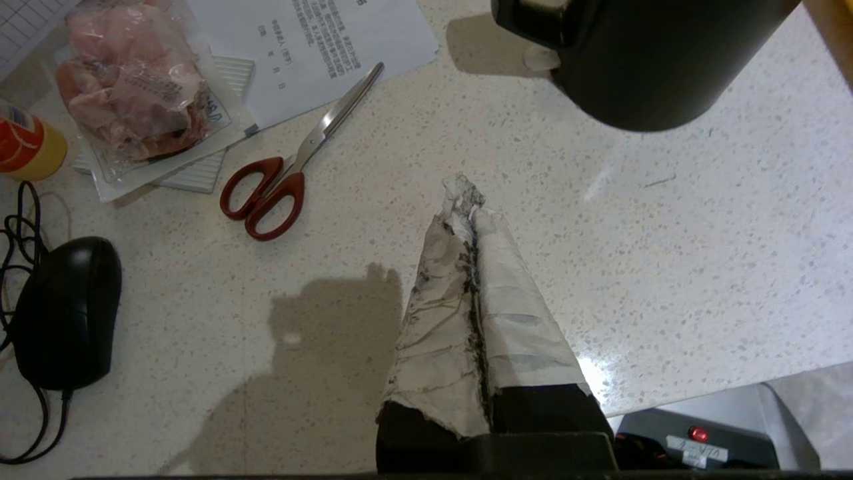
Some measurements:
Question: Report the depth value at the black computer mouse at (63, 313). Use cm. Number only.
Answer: 32.0

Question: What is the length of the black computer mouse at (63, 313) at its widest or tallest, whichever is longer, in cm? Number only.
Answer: 11.5

